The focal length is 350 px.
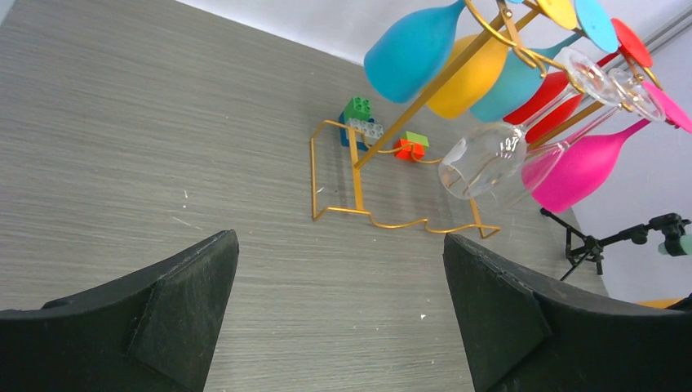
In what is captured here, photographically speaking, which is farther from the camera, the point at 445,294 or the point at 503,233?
the point at 503,233

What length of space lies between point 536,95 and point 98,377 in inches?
22.24

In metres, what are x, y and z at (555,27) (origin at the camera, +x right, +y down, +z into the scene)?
(0.444, -0.359, 0.738)

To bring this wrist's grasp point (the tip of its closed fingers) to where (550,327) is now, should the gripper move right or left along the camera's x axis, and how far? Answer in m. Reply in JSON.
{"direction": "right", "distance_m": 0.046}

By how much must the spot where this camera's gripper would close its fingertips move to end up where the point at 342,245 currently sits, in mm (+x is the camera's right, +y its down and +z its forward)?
(-2, 52, 365)

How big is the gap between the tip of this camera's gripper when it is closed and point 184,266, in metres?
0.065

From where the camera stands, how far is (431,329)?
0.514m

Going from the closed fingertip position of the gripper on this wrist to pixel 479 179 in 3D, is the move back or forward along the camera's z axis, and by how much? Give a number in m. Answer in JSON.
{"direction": "forward", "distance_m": 0.250}

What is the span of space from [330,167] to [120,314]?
1.665 ft

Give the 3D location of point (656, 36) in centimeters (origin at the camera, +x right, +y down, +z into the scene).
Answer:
(68.2, -35.2, 76.7)

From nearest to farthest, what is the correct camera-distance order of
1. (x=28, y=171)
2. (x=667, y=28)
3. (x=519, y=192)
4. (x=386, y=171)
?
(x=28, y=171) < (x=519, y=192) < (x=386, y=171) < (x=667, y=28)

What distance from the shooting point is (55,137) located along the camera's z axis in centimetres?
40.7

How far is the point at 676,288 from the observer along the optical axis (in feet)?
2.246

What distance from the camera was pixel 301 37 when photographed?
2.277ft

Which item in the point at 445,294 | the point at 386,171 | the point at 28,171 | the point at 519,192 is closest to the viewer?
the point at 28,171

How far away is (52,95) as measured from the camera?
0.429m

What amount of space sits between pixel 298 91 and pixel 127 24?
274mm

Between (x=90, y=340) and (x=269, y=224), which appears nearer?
(x=90, y=340)

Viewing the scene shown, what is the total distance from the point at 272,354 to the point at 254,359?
22 millimetres

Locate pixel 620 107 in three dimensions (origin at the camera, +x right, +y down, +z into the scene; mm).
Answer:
(253, -82, 320)

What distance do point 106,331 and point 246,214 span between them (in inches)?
16.15

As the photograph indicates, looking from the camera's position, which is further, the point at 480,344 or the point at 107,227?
the point at 107,227

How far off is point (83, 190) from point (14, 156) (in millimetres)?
76

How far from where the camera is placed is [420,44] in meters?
0.372

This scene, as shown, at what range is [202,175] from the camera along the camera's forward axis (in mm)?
467

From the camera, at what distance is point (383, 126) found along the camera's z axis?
68.5 cm

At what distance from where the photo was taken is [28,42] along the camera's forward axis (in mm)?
447
